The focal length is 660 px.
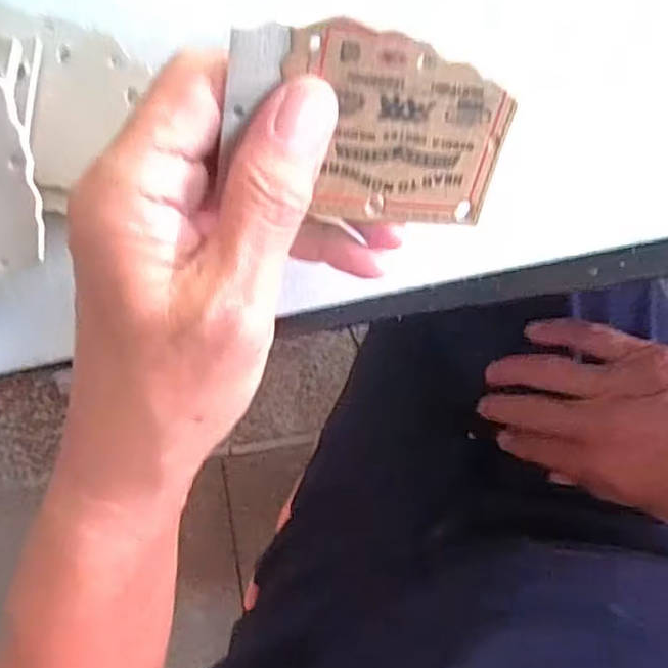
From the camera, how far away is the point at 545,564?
0.331m

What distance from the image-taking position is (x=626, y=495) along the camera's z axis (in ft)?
1.092

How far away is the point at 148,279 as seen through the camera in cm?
16.7

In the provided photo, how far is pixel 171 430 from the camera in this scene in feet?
0.581

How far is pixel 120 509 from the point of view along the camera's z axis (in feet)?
0.618

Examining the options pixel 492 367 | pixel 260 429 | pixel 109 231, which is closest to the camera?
pixel 109 231

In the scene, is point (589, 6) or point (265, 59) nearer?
point (265, 59)

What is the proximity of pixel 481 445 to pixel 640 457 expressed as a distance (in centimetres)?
12.1

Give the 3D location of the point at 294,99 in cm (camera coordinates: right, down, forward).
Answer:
(-1.0, -6.0, 16.8)

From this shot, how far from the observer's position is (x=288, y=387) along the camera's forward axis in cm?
100.6

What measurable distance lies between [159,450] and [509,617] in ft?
0.647

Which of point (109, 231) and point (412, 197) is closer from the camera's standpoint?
point (109, 231)

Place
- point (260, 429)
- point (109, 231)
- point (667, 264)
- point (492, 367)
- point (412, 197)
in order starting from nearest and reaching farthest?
point (109, 231) → point (412, 197) → point (667, 264) → point (492, 367) → point (260, 429)

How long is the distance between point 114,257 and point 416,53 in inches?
3.75

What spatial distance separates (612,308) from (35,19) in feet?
1.065

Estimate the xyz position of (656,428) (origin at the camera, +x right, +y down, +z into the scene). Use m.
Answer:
(0.158, 0.046, 0.321)

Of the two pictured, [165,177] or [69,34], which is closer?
[165,177]

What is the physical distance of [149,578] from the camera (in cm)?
22.2

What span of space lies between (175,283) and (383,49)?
0.081m

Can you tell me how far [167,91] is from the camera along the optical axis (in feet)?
0.547

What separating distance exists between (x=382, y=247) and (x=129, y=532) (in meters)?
0.117

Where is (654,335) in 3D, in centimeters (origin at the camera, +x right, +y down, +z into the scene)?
(18.6, 0.1, 38.2)

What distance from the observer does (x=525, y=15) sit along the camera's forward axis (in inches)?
9.21
